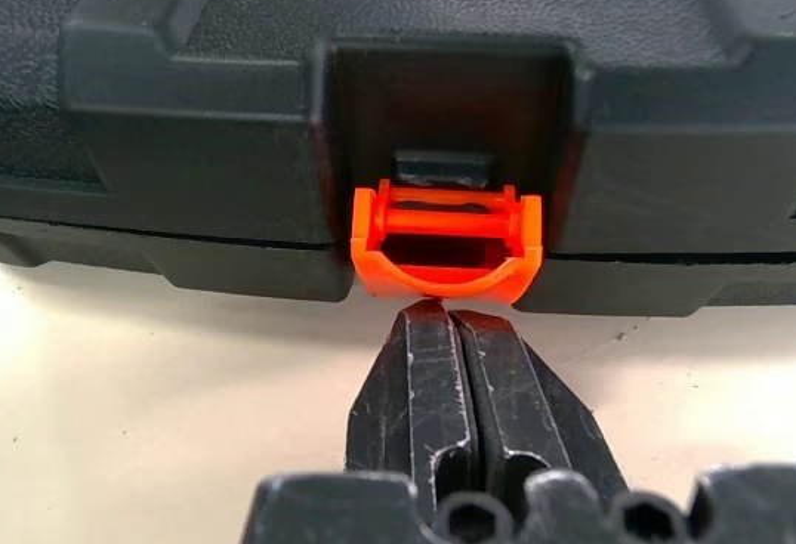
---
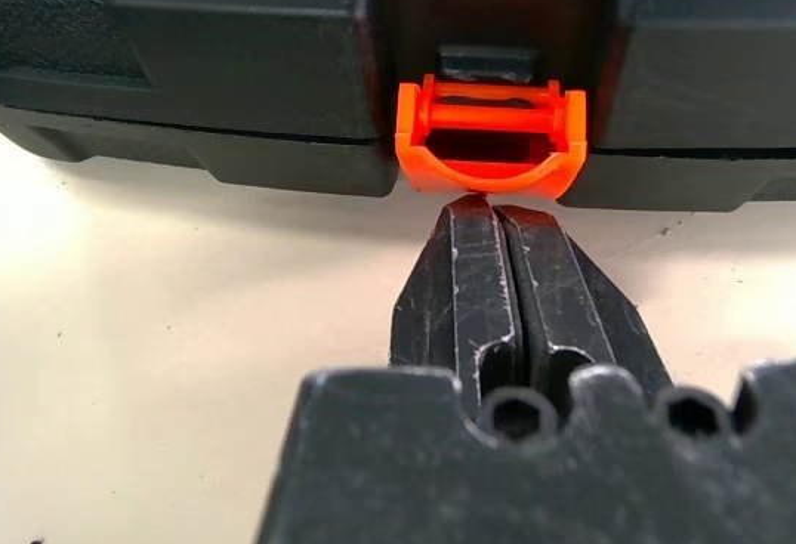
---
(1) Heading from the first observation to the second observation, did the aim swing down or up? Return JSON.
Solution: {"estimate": "down"}
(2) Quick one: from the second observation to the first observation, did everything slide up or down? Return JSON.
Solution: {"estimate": "down"}
